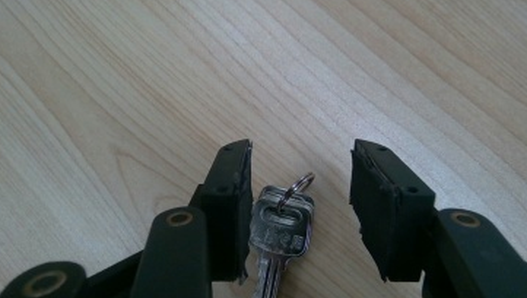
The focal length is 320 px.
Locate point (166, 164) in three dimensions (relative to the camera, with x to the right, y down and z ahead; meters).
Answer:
(-0.043, 0.007, 0.140)

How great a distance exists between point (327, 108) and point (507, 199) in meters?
0.080

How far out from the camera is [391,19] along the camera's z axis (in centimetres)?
13.7

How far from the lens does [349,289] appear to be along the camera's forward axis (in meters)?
0.124

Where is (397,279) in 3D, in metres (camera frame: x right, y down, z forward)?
(0.032, 0.031, 0.075)

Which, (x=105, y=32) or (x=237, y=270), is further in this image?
(x=105, y=32)

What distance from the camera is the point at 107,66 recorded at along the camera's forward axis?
0.151 m

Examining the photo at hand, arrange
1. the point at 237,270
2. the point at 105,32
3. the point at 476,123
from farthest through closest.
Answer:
the point at 105,32 > the point at 476,123 > the point at 237,270

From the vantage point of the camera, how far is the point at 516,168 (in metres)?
0.122

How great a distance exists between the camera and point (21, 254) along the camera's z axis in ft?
0.469

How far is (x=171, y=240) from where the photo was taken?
0.063 meters

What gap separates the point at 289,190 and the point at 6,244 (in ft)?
0.422

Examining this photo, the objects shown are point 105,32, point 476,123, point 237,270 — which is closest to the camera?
point 237,270

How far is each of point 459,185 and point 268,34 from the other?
0.103m

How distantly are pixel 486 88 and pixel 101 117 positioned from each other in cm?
16.9

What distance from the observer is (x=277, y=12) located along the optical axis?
0.471 feet

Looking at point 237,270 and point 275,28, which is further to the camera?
point 275,28

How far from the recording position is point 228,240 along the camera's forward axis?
0.075 m

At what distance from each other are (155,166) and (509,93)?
15.3 centimetres

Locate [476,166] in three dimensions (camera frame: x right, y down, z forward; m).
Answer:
(0.086, 0.007, 0.124)

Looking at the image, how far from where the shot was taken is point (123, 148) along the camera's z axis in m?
0.144

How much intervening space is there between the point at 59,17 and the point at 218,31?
8.1 cm

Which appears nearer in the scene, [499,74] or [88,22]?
[499,74]
